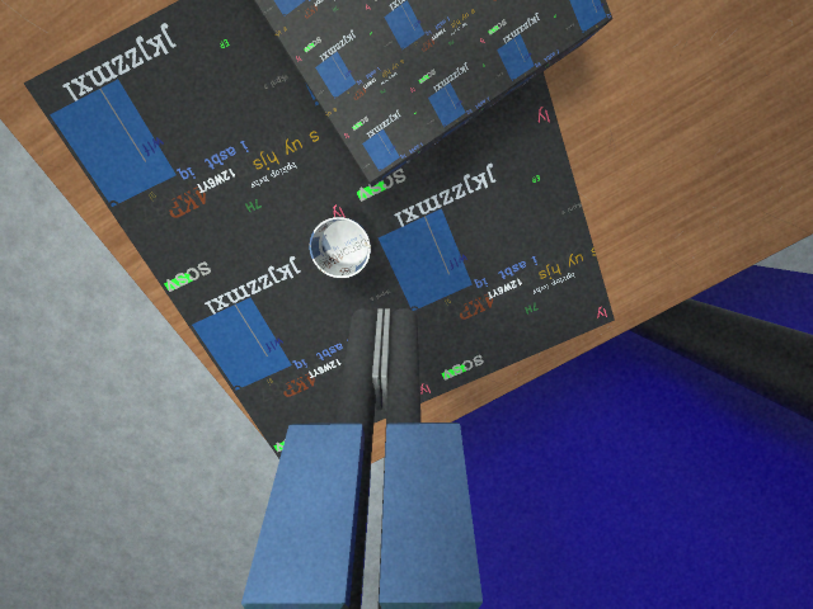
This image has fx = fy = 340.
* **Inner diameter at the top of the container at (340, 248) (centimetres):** 4.4
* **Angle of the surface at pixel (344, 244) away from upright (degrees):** 90
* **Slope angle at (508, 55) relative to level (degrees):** 0
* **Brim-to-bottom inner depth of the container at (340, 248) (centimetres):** 3.3
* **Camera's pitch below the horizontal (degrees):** 74
